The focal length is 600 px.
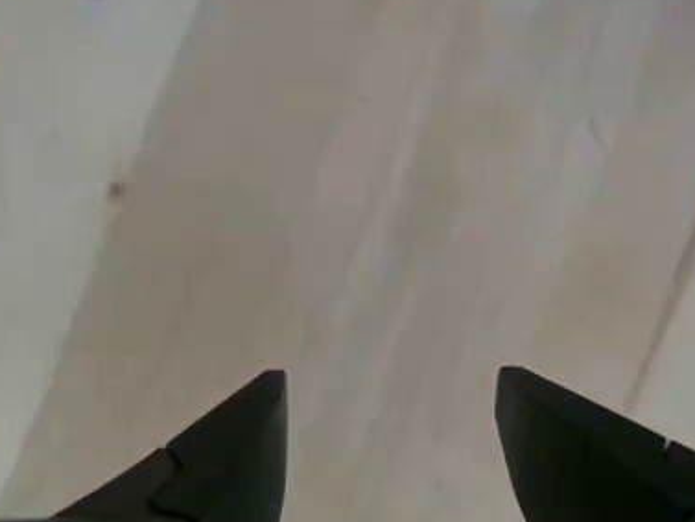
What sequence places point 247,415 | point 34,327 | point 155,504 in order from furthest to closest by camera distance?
point 34,327
point 247,415
point 155,504

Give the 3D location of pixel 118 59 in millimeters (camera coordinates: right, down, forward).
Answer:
(-60, -52, 156)

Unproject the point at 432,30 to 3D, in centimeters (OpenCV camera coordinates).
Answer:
(2.5, -6.9, 18.3)

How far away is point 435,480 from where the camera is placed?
0.642ft

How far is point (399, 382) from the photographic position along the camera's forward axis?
189 millimetres

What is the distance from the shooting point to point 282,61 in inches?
6.67

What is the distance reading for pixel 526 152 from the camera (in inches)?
7.75

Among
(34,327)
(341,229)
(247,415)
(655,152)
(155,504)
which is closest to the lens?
(155,504)

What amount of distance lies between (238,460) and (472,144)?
0.14 m

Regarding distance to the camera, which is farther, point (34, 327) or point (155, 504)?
point (34, 327)

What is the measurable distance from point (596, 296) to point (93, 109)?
0.561 feet

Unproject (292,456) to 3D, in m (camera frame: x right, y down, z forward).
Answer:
(-0.017, 0.060, 0.179)

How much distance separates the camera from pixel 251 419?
0.269ft

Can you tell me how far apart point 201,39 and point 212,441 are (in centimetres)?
12.2

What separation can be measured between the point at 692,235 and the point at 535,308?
7.1 cm

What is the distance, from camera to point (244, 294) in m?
0.17

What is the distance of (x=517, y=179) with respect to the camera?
7.74 inches

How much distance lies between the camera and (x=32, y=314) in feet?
0.50

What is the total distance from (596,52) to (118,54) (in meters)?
0.15

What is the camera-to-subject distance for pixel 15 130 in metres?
0.15

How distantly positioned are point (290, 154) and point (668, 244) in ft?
0.47

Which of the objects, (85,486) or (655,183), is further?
(655,183)
